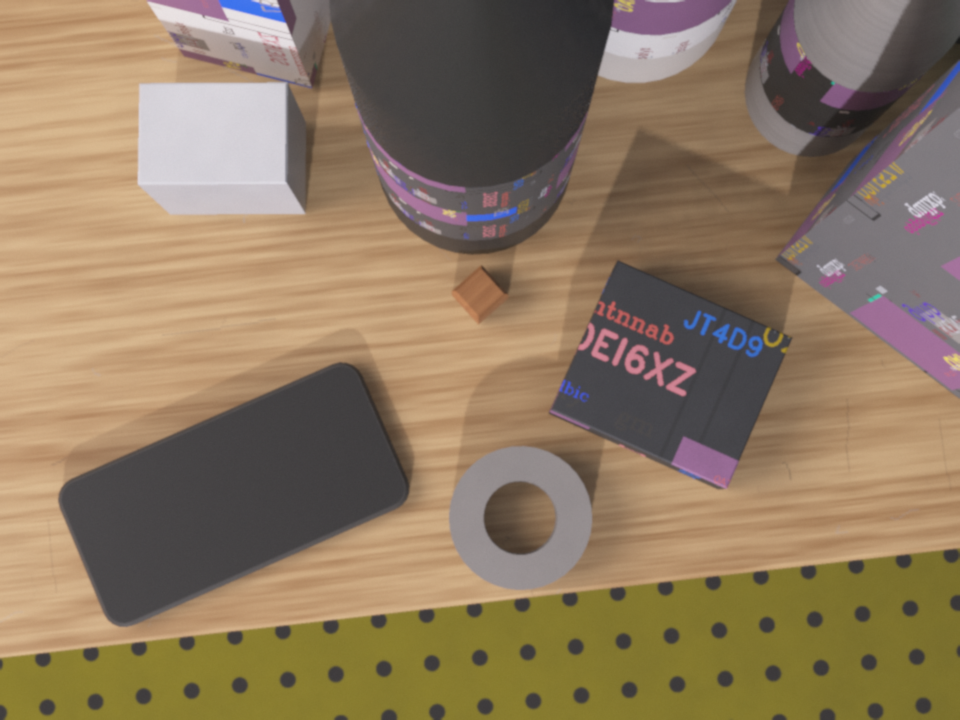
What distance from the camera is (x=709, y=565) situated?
2.332ft

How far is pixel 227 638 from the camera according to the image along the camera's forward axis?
1.543m

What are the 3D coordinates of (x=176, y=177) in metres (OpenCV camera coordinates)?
(-0.124, -0.074, 0.655)

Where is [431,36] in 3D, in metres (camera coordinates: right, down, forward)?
(-0.014, -0.092, 0.458)

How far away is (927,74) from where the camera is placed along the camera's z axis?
73.0 centimetres

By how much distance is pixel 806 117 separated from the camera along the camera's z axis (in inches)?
26.28

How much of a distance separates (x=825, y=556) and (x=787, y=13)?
23.9 cm

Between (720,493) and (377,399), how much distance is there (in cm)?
15.8

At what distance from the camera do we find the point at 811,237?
0.652 meters

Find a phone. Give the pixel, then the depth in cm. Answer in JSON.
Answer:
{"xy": [233, 494], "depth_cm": 70.6}

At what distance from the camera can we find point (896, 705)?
153.7 cm

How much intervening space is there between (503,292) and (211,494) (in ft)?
0.511

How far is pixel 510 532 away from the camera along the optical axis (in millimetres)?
712

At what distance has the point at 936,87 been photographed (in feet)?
1.862

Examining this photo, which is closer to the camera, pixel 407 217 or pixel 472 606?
pixel 407 217

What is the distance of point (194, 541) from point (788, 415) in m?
0.269
